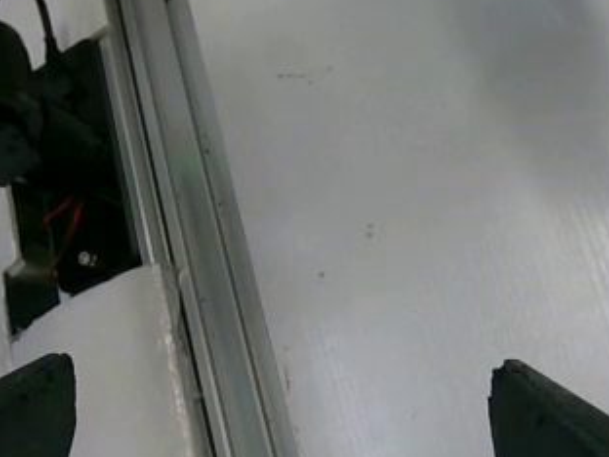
**In this picture, how far from the camera is the surface at <397, 225>, in millimetres? A rough figure will do. Digits only.**
459

**How far into the scene is the surface at <492, 276>, counting from the camera, in millimetres? A rough figure will do. Digits only.**
424

**How far off is the surface at <233, 329> from whoever took this picture, in millimetres? A rough figure will do. Digits only.**
495

**Out of the surface at <10, 338> and the surface at <487, 331>, which one is the farther away?**
surface at <10, 338>

**how far away is the surface at <570, 334> from the camera in this shot
Measure in millimetres. A rough figure will do. Digits only.**
397

**What distance is the surface at <248, 206> from the camera at, in millimetres? A rough figure will do. Digits only.**
513

